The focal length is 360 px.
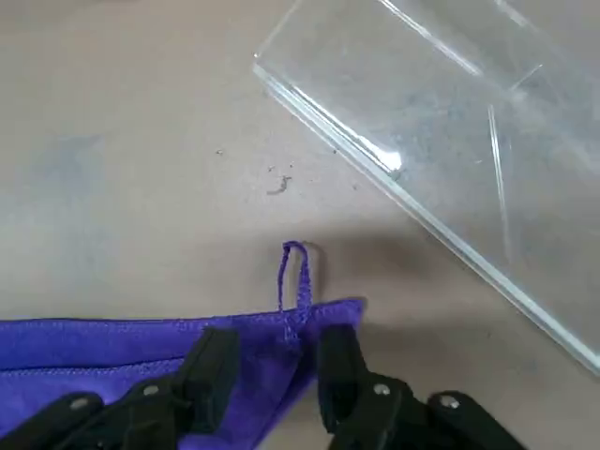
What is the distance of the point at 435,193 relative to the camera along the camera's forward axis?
0.567 feet

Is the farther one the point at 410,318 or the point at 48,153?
the point at 48,153

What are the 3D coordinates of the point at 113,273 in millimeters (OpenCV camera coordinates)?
(-105, 25, 201)

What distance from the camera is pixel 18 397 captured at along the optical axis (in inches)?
8.03

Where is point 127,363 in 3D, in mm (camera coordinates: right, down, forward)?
(-98, 76, 202)

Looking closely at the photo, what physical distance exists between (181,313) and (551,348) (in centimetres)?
18.5

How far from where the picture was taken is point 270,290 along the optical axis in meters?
0.19

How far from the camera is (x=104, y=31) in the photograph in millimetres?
194

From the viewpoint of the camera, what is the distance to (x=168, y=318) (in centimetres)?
19.7

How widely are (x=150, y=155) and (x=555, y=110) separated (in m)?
0.20

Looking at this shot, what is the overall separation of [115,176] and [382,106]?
14.6 centimetres

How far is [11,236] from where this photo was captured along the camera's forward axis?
0.21m

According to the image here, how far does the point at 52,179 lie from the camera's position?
0.20 m

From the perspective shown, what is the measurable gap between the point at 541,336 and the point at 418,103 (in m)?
0.12

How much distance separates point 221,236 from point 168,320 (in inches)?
2.15

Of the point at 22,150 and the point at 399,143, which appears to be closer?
the point at 399,143

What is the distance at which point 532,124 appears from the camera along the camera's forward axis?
16.5cm

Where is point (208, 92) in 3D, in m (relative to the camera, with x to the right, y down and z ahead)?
(-0.049, -0.071, 0.187)

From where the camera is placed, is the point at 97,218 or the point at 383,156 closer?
the point at 383,156

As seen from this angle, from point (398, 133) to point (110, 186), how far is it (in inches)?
6.13

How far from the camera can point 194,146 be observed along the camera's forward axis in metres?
0.19
